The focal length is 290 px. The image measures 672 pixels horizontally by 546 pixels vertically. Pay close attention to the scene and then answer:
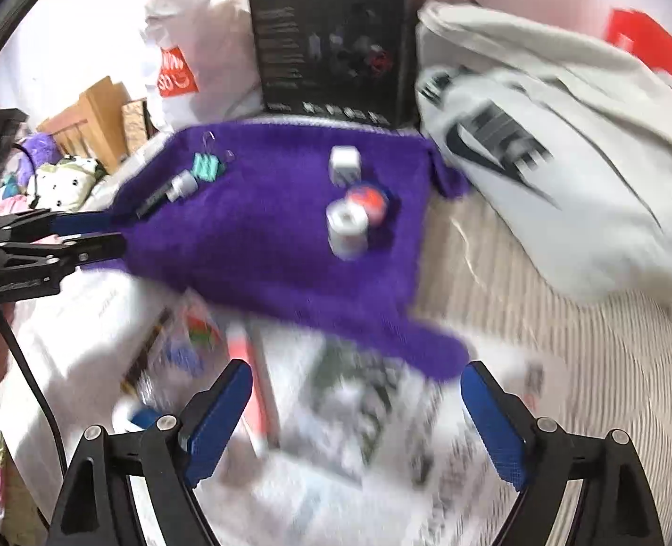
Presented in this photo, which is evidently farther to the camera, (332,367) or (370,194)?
(370,194)

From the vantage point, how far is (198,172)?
30.3cm

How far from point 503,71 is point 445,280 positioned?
0.216 m

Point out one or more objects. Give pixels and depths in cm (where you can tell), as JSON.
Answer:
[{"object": "white tape roll", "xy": [346, 226], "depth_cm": 20.5}, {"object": "purple cloth", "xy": [274, 228], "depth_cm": 24.9}, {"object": "white charger cube", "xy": [344, 163], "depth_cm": 25.7}, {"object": "pink-red pen", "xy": [257, 388]}, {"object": "Nike bag", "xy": [559, 162], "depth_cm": 15.2}, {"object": "teal binder clip", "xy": [206, 165], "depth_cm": 29.7}]

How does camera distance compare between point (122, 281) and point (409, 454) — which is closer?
point (409, 454)

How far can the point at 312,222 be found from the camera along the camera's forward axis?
0.249m

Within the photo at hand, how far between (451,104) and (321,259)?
20.8 centimetres

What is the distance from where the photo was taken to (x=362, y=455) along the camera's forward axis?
5.79 inches

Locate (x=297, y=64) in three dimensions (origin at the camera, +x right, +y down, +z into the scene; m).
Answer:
(-0.057, -0.279, 0.313)

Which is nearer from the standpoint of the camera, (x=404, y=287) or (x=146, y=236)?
(x=404, y=287)

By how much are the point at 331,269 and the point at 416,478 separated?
0.518 feet

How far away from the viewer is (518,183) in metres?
0.194

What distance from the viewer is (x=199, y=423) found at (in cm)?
6.7

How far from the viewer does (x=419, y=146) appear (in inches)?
9.98

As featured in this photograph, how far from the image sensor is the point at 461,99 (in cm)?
23.1

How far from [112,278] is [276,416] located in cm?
23.0

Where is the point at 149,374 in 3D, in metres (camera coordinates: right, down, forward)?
(-0.124, 0.064, 0.153)

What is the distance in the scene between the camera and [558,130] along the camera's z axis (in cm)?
14.9
